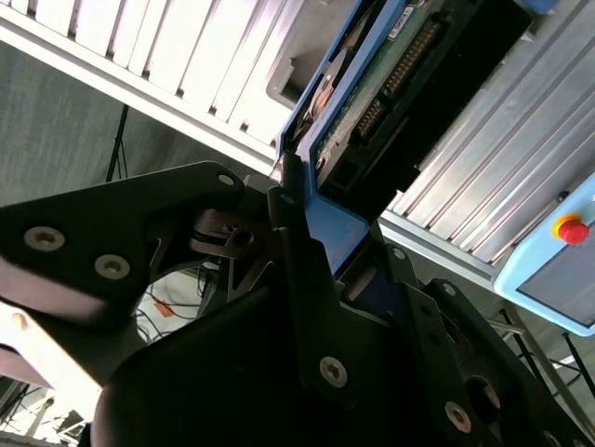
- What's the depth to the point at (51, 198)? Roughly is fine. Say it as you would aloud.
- eight centimetres
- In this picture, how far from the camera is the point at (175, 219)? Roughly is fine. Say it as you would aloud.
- ten centimetres
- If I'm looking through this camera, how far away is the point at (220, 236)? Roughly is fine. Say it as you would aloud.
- eleven centimetres
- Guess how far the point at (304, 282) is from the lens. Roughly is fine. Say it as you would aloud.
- nine centimetres
